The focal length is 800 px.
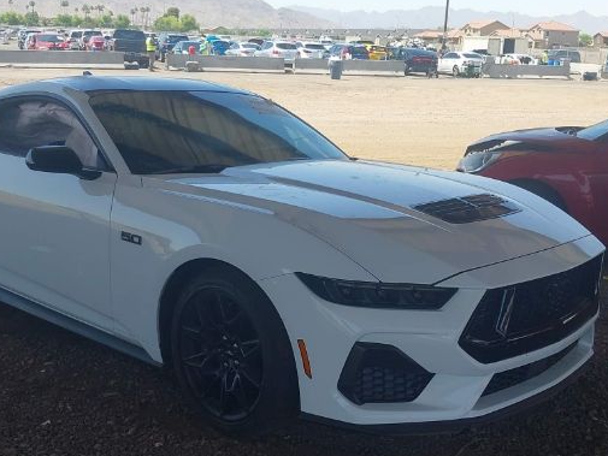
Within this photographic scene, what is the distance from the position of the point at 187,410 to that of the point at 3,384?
42.2 inches

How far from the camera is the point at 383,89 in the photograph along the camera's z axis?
30.7 m

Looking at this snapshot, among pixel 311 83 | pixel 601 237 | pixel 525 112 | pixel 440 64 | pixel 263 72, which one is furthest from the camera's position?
pixel 440 64

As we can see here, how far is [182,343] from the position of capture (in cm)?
367

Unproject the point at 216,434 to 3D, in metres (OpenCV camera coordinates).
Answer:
(-0.41, 0.96, 3.65)

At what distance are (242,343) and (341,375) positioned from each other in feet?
1.68

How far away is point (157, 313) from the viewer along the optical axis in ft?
12.3

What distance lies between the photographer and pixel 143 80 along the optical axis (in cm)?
488

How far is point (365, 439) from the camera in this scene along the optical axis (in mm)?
3700

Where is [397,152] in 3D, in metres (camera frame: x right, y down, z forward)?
(1.60, -1.29, 13.57)

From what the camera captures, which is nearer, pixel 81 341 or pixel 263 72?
pixel 81 341

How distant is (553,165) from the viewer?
6.75 m

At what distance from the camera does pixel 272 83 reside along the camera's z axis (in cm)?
3031

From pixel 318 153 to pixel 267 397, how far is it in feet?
6.26

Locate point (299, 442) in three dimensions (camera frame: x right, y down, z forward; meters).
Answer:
(-0.02, 0.99, 3.64)

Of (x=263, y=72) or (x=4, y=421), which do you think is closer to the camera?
(x=4, y=421)

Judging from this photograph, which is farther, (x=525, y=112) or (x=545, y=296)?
(x=525, y=112)

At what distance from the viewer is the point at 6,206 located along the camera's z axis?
4.54 metres

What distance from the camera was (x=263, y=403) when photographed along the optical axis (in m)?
3.34

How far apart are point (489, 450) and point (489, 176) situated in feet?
12.8

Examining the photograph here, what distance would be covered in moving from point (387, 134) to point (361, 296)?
44.9ft

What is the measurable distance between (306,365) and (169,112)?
192 centimetres

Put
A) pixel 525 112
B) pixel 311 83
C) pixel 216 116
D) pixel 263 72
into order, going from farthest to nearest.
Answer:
pixel 263 72
pixel 311 83
pixel 525 112
pixel 216 116
